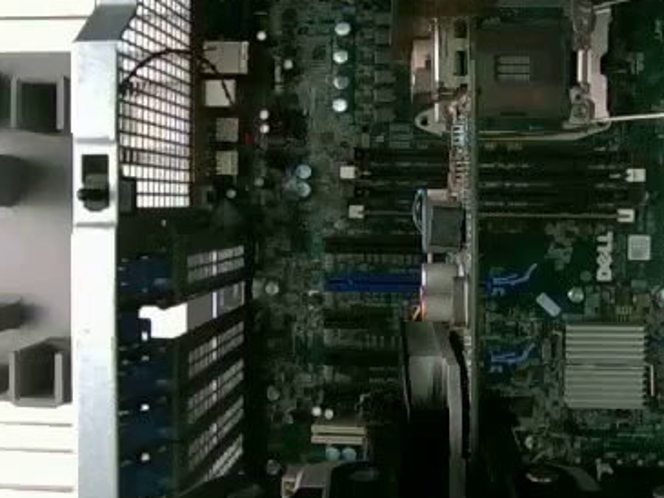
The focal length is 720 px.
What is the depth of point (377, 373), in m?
0.391
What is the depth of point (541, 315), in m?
0.384
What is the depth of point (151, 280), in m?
0.285
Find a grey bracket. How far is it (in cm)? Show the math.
Pixel: (40, 368)
Opposite edges: (40, 344), (40, 406)
Span in pixels = 406 - 344 = 62 px
Physical span ≈ 3.4 cm
Distance = focal length * physical span / span in pixels = 720 * 3.4 / 62 = 39.5 cm
